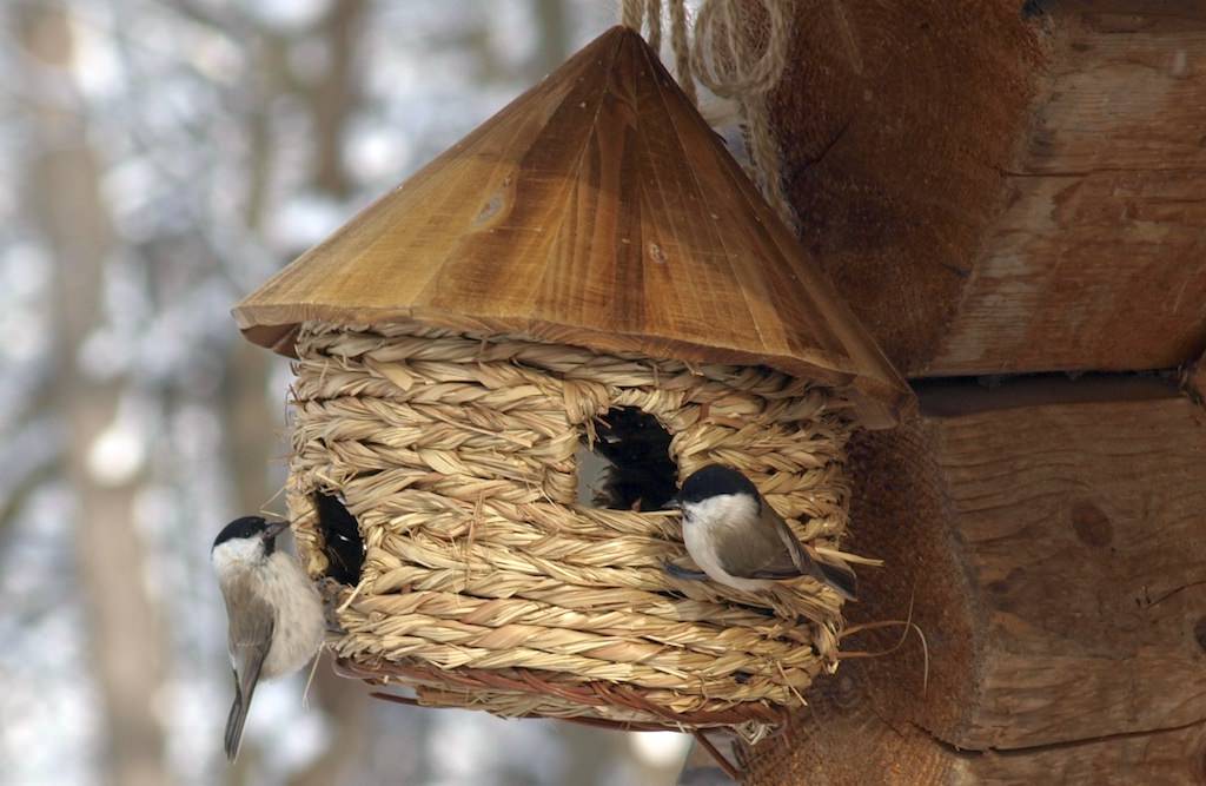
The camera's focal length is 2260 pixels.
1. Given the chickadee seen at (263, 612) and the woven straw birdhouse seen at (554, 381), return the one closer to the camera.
the woven straw birdhouse
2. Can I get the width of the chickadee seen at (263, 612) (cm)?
approximately 5.0 cm
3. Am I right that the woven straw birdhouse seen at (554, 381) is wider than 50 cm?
no
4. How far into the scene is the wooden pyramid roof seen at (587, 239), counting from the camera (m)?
approximately 0.907 m
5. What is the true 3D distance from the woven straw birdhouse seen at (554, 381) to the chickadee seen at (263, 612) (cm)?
approximately 34.4 cm
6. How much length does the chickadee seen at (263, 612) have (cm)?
approximately 12.7 cm
